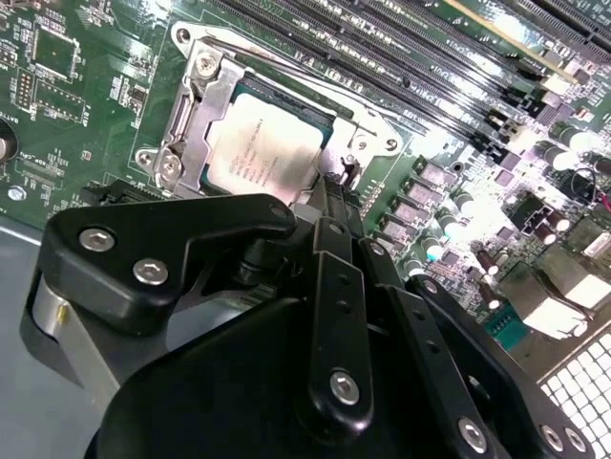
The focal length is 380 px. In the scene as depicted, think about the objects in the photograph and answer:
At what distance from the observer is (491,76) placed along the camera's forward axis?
0.145 m

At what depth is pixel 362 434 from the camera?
0.064 metres

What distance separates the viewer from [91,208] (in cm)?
7.7

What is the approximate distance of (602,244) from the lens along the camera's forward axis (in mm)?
166

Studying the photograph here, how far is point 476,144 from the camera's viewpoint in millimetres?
153

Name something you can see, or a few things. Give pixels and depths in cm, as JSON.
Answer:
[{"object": "cpu", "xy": [262, 148], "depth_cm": 15.8}, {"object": "metal-framed socket", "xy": [191, 115], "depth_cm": 15.4}]

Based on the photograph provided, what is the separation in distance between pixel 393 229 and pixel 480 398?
0.093 metres

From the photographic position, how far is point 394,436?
67mm

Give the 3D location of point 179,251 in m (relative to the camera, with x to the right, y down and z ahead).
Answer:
(-0.026, 0.005, 0.079)

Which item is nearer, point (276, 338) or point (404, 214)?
point (276, 338)

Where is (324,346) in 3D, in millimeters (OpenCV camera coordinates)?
(4, 22, 69)

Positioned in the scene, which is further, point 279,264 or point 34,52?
point 34,52

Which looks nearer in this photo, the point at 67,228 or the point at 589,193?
the point at 67,228

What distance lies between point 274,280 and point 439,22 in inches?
4.38

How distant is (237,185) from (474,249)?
0.119 meters

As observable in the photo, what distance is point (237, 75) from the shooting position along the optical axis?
145mm

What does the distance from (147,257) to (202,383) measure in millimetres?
27

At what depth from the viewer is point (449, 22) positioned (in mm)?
138
